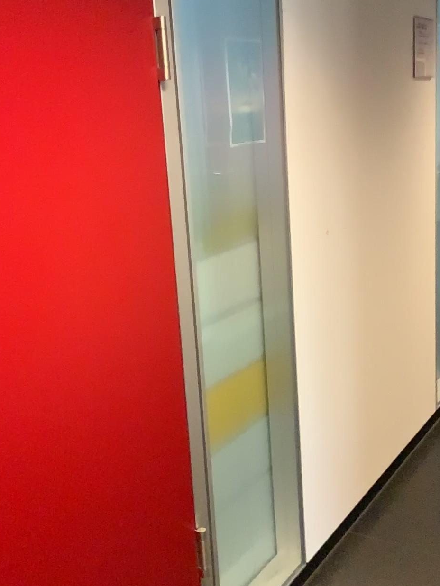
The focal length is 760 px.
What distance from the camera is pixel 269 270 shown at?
6.94 ft

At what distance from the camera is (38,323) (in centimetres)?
132

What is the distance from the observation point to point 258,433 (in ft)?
7.17

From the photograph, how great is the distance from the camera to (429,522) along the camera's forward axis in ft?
8.49

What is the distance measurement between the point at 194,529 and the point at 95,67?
1.06 metres

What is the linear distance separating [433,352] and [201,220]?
1.69m

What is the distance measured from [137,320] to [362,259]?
1148 mm

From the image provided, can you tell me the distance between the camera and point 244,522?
218 cm

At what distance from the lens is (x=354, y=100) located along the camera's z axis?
7.62ft

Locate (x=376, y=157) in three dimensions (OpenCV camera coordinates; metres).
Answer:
(0.53, -0.46, 2.53)

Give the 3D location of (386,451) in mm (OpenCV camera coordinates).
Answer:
(636, 605, 2882)

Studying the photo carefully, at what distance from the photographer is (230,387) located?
2.10m

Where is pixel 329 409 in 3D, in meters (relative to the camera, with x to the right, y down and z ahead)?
(0.34, 0.36, 2.33)

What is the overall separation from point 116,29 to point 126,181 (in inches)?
11.3

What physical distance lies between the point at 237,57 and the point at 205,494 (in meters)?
1.09

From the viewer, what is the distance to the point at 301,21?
2011mm

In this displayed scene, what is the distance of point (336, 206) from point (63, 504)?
4.09ft

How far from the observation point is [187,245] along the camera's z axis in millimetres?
1762
